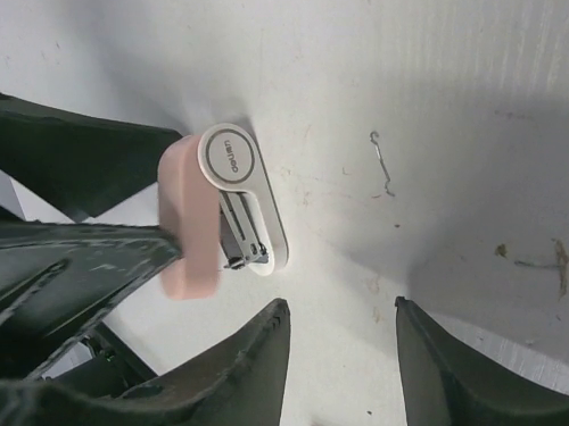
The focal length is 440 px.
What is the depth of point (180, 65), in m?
0.195
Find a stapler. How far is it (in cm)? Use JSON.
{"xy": [217, 207], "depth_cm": 16.7}
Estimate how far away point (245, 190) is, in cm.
17.6
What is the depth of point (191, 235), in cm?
16.2
